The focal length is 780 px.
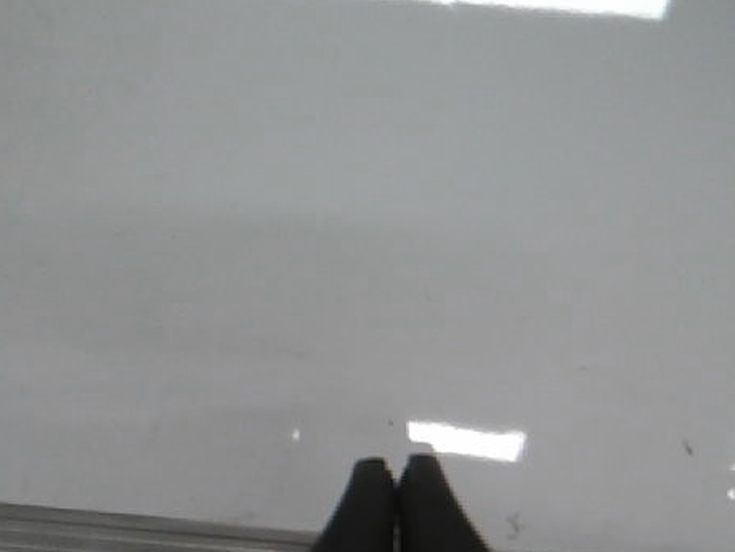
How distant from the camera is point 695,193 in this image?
0.726 feet

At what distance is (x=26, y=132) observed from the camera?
0.738ft

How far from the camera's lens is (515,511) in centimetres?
22.1

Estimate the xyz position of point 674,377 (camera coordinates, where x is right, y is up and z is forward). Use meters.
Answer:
(0.087, -0.029, 0.219)

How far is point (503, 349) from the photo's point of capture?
222 millimetres

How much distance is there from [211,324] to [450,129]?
8.7cm

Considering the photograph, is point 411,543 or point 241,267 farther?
point 241,267

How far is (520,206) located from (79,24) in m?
0.13

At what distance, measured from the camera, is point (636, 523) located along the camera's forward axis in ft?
0.72

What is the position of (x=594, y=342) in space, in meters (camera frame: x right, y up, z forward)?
(0.065, -0.019, 0.221)

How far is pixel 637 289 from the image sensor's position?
221 millimetres

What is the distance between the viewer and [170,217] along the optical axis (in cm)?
22.4

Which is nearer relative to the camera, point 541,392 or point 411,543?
point 411,543

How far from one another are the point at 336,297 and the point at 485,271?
0.142ft

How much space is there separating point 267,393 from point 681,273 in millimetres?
122

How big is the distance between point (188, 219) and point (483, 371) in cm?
9.4

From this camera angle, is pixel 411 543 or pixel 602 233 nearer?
pixel 411 543

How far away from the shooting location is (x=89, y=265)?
224mm

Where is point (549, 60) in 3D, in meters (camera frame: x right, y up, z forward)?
(0.052, 0.061, 0.223)

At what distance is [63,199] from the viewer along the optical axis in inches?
8.84

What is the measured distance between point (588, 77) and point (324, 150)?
0.253 ft
